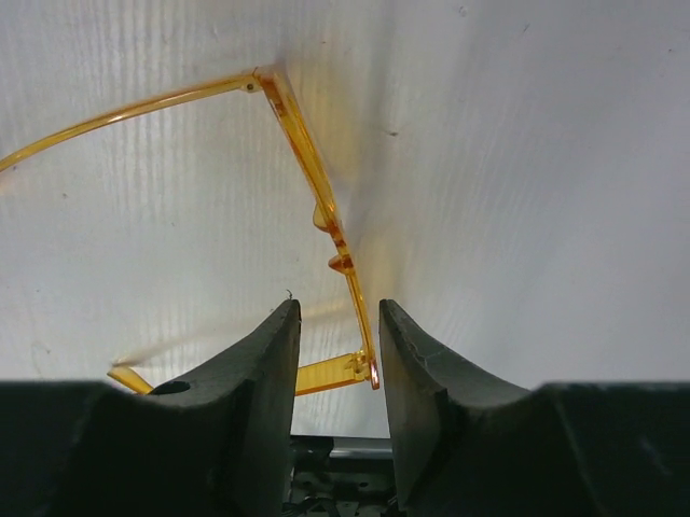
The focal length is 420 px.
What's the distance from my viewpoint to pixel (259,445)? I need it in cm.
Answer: From where the picture was taken, pixel (259,445) is about 7.3 cm away.
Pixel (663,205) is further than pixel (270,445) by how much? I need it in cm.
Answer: The extra depth of pixel (663,205) over pixel (270,445) is 11.8 cm.
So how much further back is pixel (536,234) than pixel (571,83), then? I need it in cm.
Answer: The depth gap between pixel (571,83) and the farther pixel (536,234) is 3.8 cm.
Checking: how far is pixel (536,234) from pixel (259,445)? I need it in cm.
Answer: The distance separating pixel (536,234) and pixel (259,445) is roughly 17.9 cm.
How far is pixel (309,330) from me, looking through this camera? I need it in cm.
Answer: The depth of pixel (309,330) is 23.2 cm.
